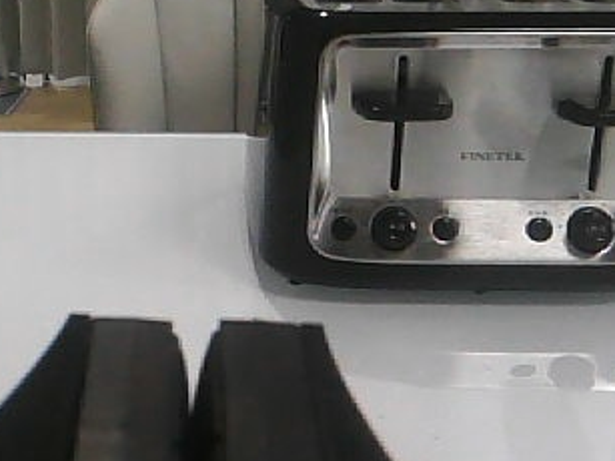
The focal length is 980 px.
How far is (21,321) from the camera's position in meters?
0.566

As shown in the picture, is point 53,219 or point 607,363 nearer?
point 607,363

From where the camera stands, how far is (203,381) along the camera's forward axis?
10.7cm

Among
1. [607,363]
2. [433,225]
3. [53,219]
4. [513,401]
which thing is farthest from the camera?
[53,219]

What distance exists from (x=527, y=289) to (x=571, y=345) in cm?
5.5

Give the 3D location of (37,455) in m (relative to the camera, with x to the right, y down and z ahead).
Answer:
(-0.024, 0.020, 0.085)

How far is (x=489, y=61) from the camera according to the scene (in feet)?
1.876

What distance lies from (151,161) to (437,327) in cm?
35.9

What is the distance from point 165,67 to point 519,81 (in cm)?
102.8

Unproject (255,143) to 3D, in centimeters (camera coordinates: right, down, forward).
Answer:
(-3.6, -6.0, 67.2)

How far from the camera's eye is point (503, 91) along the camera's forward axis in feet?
1.900

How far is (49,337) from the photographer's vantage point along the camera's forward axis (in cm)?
55.1

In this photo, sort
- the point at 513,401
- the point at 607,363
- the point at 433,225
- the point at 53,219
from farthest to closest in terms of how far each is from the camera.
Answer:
the point at 53,219 > the point at 433,225 > the point at 607,363 > the point at 513,401

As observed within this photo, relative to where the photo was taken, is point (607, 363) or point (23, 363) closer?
point (23, 363)

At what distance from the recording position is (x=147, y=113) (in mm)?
1496

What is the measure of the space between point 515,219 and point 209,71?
3.396 ft

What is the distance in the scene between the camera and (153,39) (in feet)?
4.928

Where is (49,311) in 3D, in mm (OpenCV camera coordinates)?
(-154, 49, 579)

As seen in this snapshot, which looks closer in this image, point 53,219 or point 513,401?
point 513,401

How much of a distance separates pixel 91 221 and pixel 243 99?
0.917 metres

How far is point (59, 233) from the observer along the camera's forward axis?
27.22 inches

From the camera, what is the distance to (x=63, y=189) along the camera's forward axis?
77.3cm

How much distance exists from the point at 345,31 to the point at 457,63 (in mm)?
67
